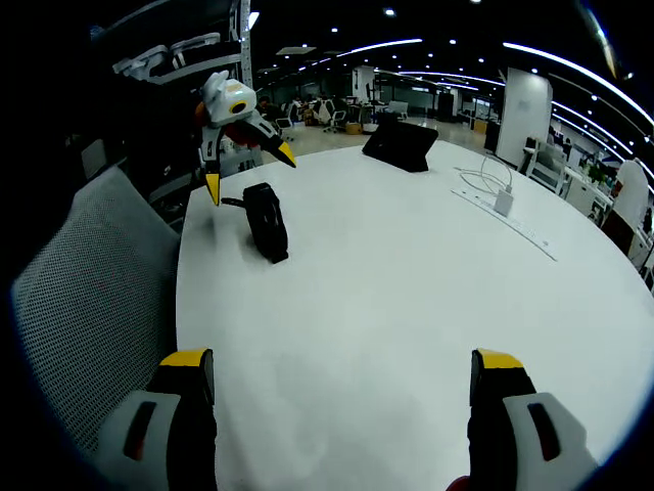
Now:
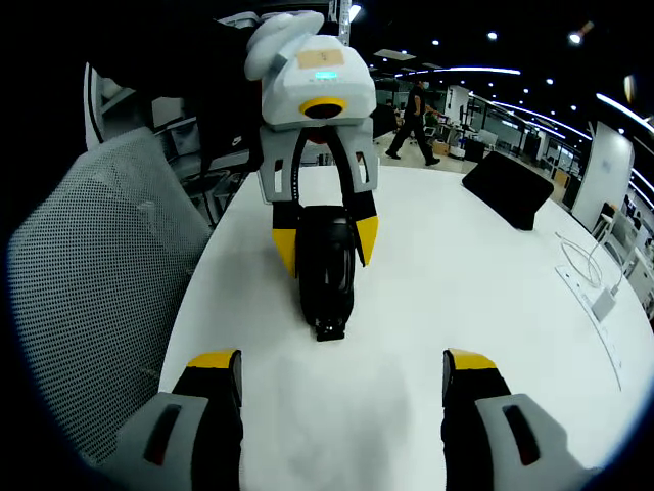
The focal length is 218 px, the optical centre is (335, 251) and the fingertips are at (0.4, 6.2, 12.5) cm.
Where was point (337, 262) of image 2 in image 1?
[269, 208]
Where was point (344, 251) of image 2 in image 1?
[271, 203]
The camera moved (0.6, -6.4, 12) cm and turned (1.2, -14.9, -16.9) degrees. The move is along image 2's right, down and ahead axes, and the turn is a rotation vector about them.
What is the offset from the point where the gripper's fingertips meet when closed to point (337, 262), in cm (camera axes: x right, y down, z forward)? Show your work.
Same point in image 1: (269, 208)
Lens distortion: small
Without the rotation = (269, 208) rotated by (-1.2, 14.9, 16.9) degrees = (341, 206)
Parallax in y = 206 - 262 = -56 px
Pixels from centre = 206 - 251 = -45 px
Depth = (focal length × move down - pixels from centre × move ahead) / parallax = (218 × (-6.4) - (-45) × 12) / (-56) = (-1395.2 - (-540)) / (-56) = -855.2 / (-56) = 15.3 cm
Right of the camera = (x - centre x) × depth / focal length = (337 - 335) × 15.3 / 218 = 0.1 cm
Down from the camera = (y - centre y) × depth / focal length = (262 - 251) × 15.3 / 218 = 0.8 cm
From the fingertips = (right, down, depth) - fingertips = (0.1, 0.8, 15.3) - (0.4, 6.2, 12.5) = (-0.3, -5.4, 2.8) cm
Between the fingers? no
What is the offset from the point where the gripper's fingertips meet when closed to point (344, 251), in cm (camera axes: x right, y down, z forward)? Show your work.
Same point in image 1: (271, 203)
Lens distortion: too large to triangulate
Depth ≈ 15.6 cm
Right of the camera = (x - centre x) × depth / focal length = (344 - 335) × 15.6 / 218 = 0.6 cm
Down from the camera = (y - centre y) × depth / focal length = (251 - 251) × 15.6 / 218 = 0.0 cm
From the fingertips = (right, down, depth) - fingertips = (0.6, 0.0, 15.6) - (0.4, 6.2, 12.5) = (0.2, -6.2, 3.1) cm
Between the fingers? no
